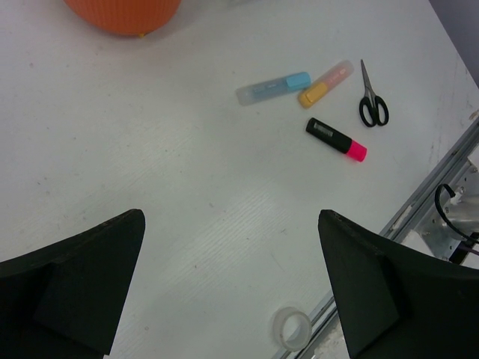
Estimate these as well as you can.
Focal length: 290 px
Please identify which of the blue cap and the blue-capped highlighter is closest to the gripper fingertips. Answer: Closest is the blue-capped highlighter.
